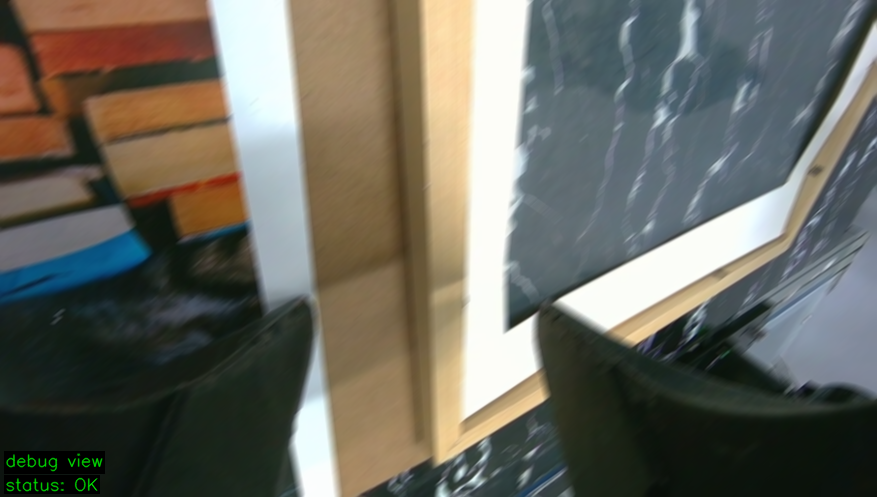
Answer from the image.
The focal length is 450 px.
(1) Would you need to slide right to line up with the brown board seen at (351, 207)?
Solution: no
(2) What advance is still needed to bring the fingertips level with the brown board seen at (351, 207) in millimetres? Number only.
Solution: 18
